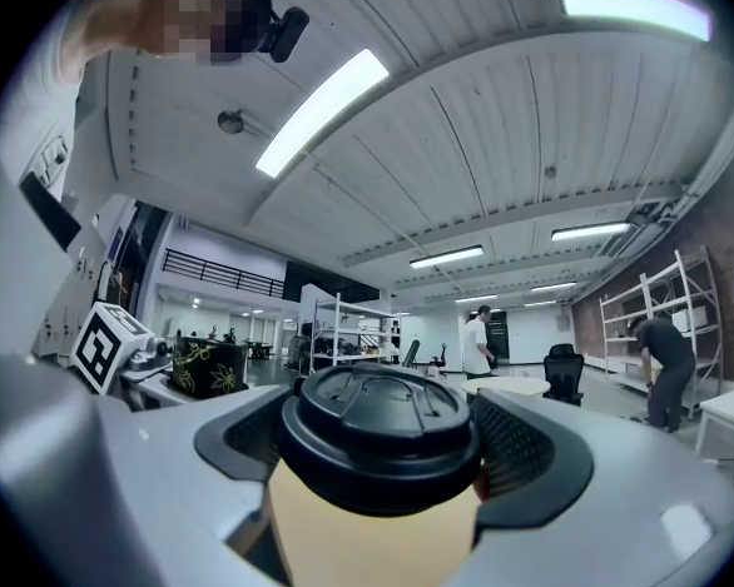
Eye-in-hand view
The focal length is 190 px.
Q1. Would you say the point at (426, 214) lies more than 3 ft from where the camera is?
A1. Yes

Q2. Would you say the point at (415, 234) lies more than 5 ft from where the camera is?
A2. Yes

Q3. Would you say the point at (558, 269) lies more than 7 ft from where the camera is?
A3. Yes

